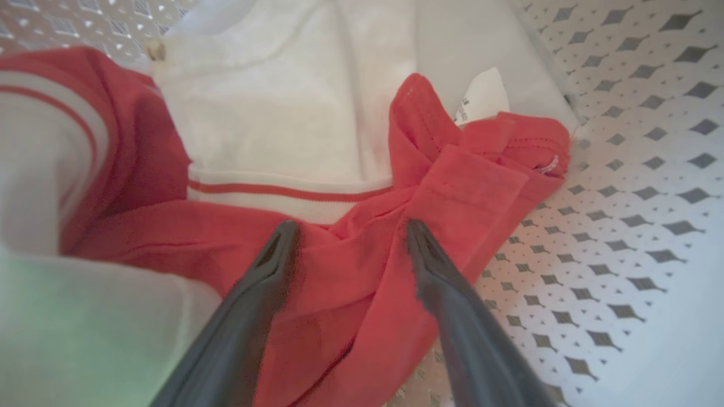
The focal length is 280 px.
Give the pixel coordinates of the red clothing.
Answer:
[464,174]

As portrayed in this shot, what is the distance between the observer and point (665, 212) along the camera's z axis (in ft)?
0.309

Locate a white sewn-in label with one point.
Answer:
[481,96]
